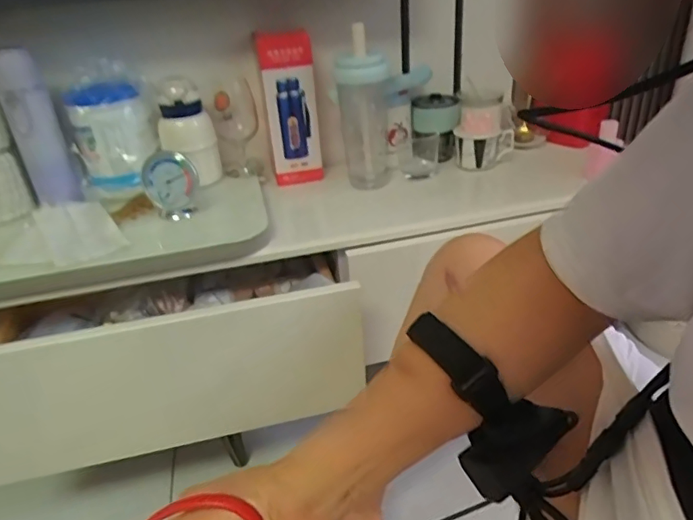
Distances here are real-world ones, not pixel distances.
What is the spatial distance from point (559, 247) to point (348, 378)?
0.539 metres

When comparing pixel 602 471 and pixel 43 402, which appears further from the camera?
pixel 43 402

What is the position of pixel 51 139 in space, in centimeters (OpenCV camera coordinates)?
(-43.9, -17.9, 76.9)

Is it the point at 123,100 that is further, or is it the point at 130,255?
the point at 123,100

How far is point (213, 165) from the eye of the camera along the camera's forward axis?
2.979 ft

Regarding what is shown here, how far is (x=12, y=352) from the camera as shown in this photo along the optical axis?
1.928ft

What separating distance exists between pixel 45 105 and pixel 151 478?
1.936ft

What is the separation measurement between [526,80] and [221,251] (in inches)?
28.48

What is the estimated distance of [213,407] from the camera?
708 mm

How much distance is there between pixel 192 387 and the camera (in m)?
0.683

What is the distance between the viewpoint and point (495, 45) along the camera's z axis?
3.327ft

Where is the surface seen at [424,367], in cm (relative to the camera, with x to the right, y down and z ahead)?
(4.7, 6.4, 31.1)

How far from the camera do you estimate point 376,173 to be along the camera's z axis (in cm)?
88.4

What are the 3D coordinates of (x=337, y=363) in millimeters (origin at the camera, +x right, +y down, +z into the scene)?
(-13, 155, 779)

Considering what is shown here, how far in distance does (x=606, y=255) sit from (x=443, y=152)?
0.702 meters

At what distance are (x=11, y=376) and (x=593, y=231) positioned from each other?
2.073 ft

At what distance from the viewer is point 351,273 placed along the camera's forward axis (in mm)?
741

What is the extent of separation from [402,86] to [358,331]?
411mm

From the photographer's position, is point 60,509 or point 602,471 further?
point 60,509

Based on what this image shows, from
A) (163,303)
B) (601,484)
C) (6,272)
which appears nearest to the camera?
(601,484)

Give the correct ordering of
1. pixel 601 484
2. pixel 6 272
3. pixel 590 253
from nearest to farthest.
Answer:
pixel 590 253 → pixel 601 484 → pixel 6 272

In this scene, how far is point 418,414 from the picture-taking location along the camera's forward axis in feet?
1.001

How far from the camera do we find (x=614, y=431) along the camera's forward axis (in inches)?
13.11
